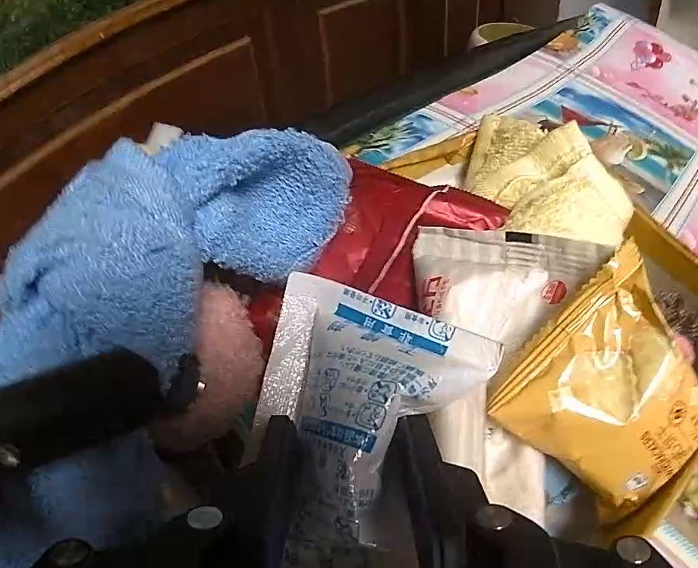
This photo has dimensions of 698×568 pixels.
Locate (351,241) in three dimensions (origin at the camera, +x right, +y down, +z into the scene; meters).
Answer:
(0.001, -0.016, 0.182)

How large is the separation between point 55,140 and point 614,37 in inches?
34.39

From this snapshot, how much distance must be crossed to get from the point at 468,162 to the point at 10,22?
831mm

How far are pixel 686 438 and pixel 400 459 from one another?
88 mm

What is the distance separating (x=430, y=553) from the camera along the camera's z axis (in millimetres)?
72

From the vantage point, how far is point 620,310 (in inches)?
4.59

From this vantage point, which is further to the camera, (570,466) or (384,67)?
(384,67)

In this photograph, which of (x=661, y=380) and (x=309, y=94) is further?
(x=309, y=94)

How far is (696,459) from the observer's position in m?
0.11

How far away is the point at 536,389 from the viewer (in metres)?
0.11

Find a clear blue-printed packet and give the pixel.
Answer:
[354, 395]

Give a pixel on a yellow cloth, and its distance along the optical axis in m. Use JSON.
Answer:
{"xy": [551, 182], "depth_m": 0.188}

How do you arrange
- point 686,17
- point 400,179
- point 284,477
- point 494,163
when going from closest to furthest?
1. point 284,477
2. point 400,179
3. point 494,163
4. point 686,17

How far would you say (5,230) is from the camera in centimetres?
71.6

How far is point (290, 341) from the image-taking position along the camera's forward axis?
0.12 metres

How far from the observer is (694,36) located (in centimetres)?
97.7

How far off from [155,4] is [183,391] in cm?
84.4

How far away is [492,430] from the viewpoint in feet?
0.40

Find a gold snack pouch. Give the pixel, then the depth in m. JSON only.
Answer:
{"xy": [620, 395], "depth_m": 0.108}

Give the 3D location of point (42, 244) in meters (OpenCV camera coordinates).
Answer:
(-0.085, -0.012, 0.109)
